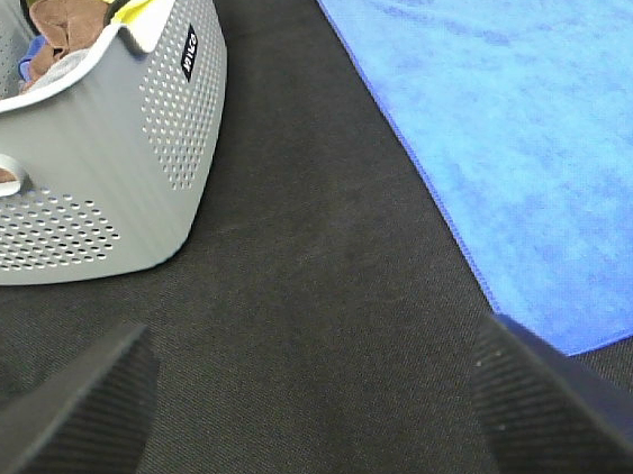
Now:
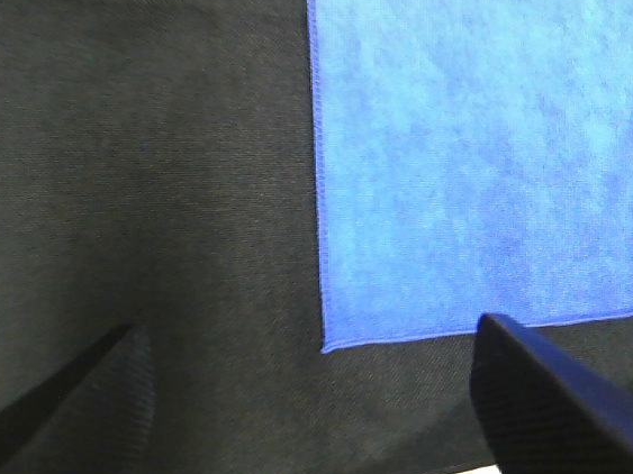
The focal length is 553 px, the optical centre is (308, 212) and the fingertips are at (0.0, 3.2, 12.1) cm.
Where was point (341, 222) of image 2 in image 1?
[497, 276]
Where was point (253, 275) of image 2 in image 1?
[443, 335]
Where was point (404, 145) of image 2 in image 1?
[525, 211]
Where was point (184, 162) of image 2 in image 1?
[366, 277]
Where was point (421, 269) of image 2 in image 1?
[586, 289]
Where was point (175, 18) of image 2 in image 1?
[333, 202]
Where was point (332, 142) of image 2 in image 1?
[465, 228]
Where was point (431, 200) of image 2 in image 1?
[568, 238]
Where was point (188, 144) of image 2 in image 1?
[364, 265]
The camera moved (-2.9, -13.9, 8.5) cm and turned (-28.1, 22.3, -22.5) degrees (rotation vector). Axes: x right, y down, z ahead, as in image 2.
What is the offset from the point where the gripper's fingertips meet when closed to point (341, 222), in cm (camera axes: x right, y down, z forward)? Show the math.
In image 1: (497, 276)
Lens distortion: small
Without the rotation = (497, 276) rotated by (28.1, -22.3, 22.5) degrees = (295, 28)
Disparity in y = 28 - 222 = -194 px
Pixels from centre = 28 - 212 = -184 px
Depth = (focal length * move down - pixels from centre * move ahead) / disparity = (553 * (-13.9) - (-184) * 8.5) / (-194) = (-7686.7 - (-1564)) / (-194) = -6122.7 / (-194) = 31.6 cm
Right of the camera = (x - centre x) * depth / focal length = (341 - 308) * 31.6 / 553 = 1.9 cm
Down from the camera = (y - centre y) * depth / focal length = (222 - 212) * 31.6 / 553 = 0.6 cm
Offset = (right, down, depth) - fingertips = (1.9, 0.6, 31.6) - (0.0, 3.2, 12.1) = (1.9, -2.6, 19.5) cm
Would the fingertips close on that exact spot? no
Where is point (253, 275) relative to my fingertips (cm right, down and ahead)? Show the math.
In image 1: (443, 335)
Lens distortion: small
Without the rotation = (443, 335) rotated by (28.1, -22.3, 22.5) degrees = (223, 61)
Disparity in y = 61 - 275 = -214 px
Pixels from centre = 61 - 212 = -151 px
Depth = (focal length * move down - pixels from centre * move ahead) / disparity = (553 * (-13.9) - (-151) * 8.5) / (-214) = (-7686.7 - (-1283.5)) / (-214) = -6403.2 / (-214) = 29.9 cm
Right of the camera = (x - centre x) * depth / focal length = (253 - 308) * 29.9 / 553 = -3.0 cm
Down from the camera = (y - centre y) * depth / focal length = (275 - 212) * 29.9 / 553 = 3.4 cm
Offset = (right, down, depth) - fingertips = (-3.0, 3.4, 29.9) - (0.0, 3.2, 12.1) = (-3.0, 0.2, 17.8) cm
Would the fingertips close on that exact spot? no
